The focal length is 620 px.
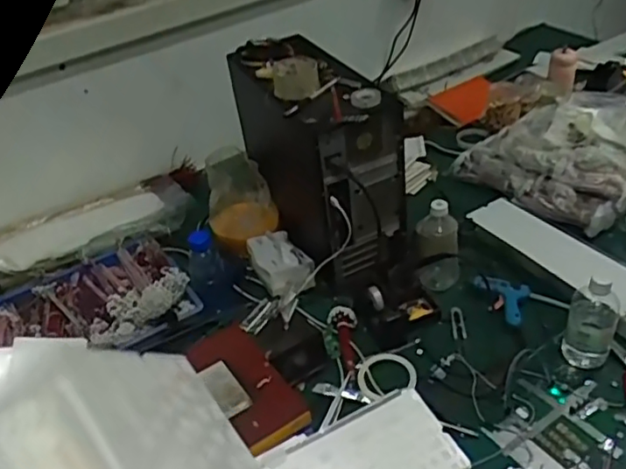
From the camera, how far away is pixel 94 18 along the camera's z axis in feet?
4.456

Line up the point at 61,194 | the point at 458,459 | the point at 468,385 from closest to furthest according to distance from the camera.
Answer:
the point at 458,459 → the point at 468,385 → the point at 61,194

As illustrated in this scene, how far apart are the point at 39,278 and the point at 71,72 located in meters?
0.466

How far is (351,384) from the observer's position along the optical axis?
1.025 meters

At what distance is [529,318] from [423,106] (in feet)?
2.665

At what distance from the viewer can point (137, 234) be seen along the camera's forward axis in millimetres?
1373

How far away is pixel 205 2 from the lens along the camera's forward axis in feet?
5.433

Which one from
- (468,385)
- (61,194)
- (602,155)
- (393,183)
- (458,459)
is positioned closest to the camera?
(458,459)

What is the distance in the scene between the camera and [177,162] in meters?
1.596

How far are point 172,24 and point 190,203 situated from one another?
0.405 meters

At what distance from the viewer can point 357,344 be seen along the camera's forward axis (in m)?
1.115

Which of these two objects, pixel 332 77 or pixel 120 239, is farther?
pixel 120 239

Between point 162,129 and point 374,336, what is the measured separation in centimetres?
77.5

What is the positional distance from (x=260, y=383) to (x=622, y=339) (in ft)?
2.033

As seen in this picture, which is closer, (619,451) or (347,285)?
(619,451)

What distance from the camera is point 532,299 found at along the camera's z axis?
44.63 inches

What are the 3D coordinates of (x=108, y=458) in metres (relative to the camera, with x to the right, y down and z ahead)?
(-0.095, 0.104, 0.290)

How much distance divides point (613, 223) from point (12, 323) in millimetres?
1166

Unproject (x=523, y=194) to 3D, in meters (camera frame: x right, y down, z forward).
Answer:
(0.449, -0.085, 1.333)

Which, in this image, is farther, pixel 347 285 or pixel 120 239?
pixel 120 239

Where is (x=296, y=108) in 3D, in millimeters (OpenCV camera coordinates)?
(-28, -216, 1064)

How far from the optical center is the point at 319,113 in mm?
1040

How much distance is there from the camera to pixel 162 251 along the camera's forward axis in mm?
1329
